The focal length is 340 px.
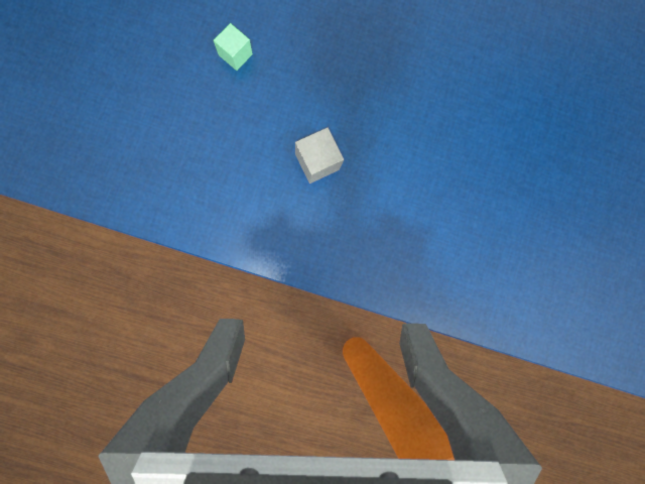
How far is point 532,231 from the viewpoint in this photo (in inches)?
17.86

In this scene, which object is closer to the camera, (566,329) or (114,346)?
(566,329)

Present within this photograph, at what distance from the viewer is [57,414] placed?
1.00 metres

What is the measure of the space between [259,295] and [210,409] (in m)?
0.38

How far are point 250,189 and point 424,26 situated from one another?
0.33 metres

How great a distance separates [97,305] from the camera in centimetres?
103.1

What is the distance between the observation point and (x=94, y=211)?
1.341 ft

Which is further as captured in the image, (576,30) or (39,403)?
(39,403)

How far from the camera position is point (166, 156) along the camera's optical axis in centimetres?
42.1

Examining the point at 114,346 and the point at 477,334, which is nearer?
the point at 477,334

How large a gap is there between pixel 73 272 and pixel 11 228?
22.9 cm

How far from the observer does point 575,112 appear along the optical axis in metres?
0.47

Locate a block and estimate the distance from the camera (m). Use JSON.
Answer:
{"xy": [233, 46], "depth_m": 0.406}

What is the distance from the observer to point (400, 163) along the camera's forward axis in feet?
1.46

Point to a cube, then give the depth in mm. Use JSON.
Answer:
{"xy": [318, 155], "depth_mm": 393}

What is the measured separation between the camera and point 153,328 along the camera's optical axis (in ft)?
3.41

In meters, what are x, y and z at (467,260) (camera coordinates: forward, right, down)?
(0.443, 0.191, 0.025)

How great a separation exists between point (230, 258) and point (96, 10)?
1.176ft

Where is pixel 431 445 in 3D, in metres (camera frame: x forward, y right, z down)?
(0.441, 0.143, 0.266)
